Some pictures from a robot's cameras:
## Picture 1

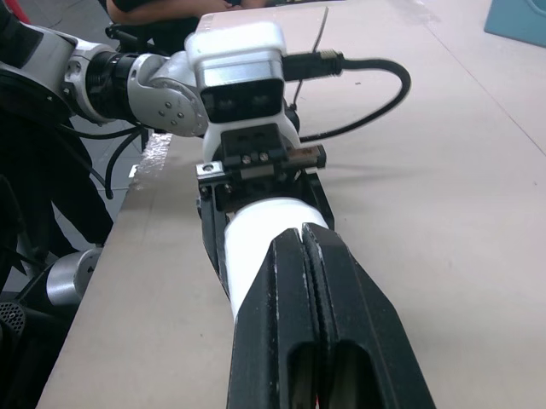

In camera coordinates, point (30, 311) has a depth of 30.9 centimetres.
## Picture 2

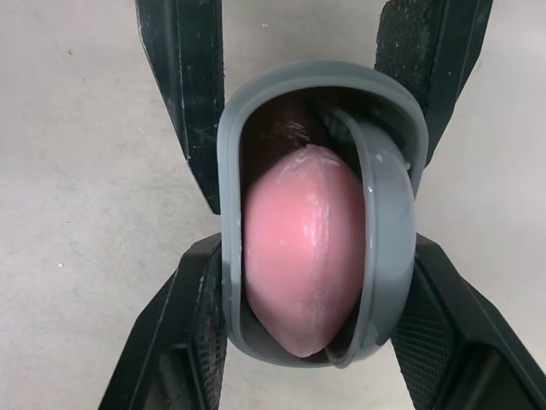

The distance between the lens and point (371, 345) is 6.8 centimetres.
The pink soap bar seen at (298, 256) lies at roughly 6.0 centimetres from the camera.
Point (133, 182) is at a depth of 14.3 centimetres.
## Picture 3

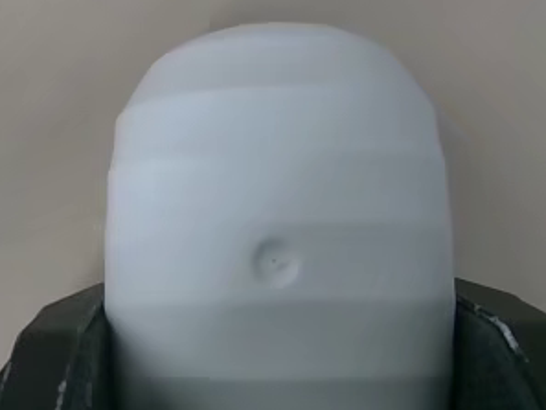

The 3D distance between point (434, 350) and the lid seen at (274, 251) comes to 2.2 centimetres.
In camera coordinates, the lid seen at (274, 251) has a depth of 8.0 centimetres.
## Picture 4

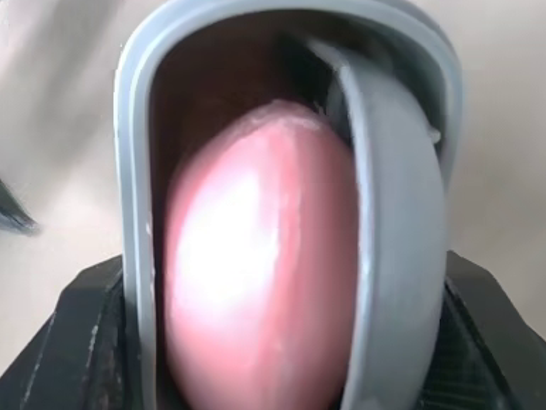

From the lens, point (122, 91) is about 5.9 centimetres away.
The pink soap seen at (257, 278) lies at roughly 5.6 centimetres from the camera.
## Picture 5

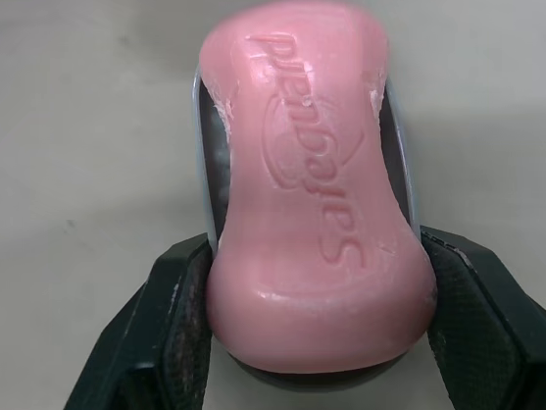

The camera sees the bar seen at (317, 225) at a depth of 7.6 centimetres.
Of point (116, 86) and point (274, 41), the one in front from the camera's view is point (274, 41).
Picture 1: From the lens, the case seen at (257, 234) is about 12.7 centimetres away.
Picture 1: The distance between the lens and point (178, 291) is 23.2 centimetres.
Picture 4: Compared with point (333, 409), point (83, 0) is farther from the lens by 17.2 centimetres.
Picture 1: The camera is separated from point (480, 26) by 52.3 centimetres.
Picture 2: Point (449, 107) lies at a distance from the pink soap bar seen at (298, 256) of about 4.6 centimetres.
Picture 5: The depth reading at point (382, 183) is 8.2 centimetres.
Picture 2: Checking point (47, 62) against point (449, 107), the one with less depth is point (449, 107).
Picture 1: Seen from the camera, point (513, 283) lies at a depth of 21.4 centimetres.
